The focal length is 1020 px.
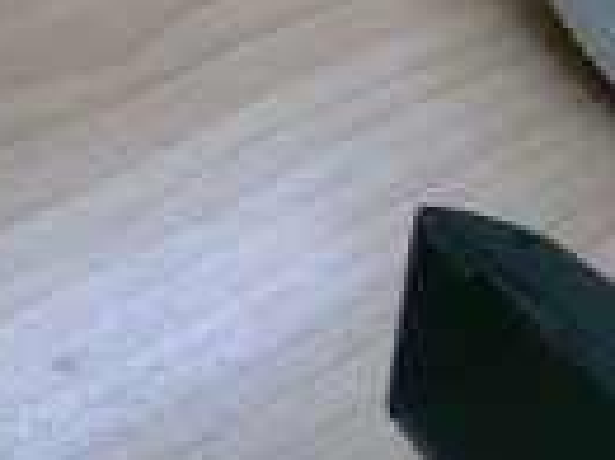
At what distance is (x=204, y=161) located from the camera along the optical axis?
0.589 feet

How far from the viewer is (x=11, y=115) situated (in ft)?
0.554

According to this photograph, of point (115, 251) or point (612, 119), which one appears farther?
point (612, 119)

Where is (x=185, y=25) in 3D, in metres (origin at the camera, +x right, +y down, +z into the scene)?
(-0.023, -0.038, 0.195)

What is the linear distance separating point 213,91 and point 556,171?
0.067 meters

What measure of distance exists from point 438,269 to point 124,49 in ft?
0.327

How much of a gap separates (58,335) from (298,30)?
0.276 ft

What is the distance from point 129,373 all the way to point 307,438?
1.14 inches

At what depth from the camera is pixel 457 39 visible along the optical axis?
0.723 feet

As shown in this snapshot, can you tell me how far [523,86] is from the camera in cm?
22.0

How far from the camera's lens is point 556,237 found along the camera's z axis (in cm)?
20.2

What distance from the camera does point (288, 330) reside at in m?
0.168

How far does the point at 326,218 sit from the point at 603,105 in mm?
72

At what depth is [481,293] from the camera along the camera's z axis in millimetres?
99

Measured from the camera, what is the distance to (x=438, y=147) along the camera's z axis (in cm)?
20.3

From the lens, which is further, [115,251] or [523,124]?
[523,124]

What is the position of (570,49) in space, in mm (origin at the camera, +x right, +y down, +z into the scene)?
(51, -36, 232)

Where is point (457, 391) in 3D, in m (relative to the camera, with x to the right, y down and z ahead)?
(0.013, 0.015, 0.102)

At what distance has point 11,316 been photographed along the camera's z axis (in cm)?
15.0
